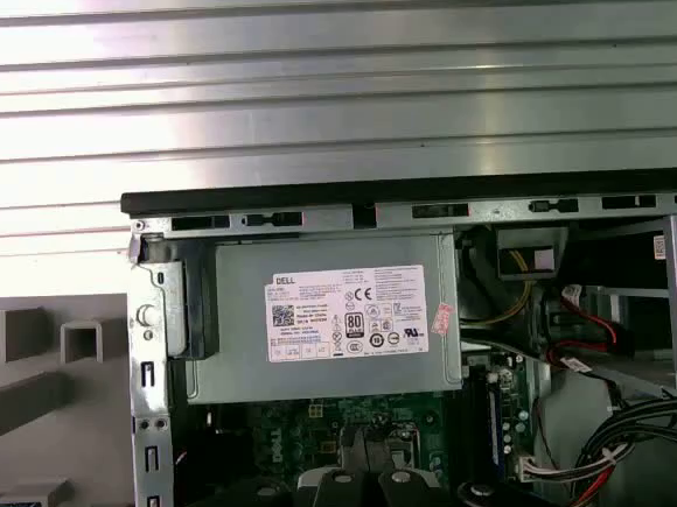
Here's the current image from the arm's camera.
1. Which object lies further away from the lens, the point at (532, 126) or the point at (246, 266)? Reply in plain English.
For the point at (532, 126) versus the point at (246, 266), the deeper object is the point at (532, 126).
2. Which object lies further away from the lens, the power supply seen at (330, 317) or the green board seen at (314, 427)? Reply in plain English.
For the power supply seen at (330, 317) versus the green board seen at (314, 427), the deeper object is the green board.
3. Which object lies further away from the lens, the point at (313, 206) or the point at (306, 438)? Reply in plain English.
For the point at (313, 206) versus the point at (306, 438), the deeper object is the point at (306, 438).
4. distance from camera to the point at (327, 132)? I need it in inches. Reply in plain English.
Relative to the camera, the point at (327, 132) sits at a depth of 15.2 inches.
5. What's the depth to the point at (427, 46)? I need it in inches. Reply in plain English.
The distance from the camera to the point at (427, 46) is 15.4 inches.
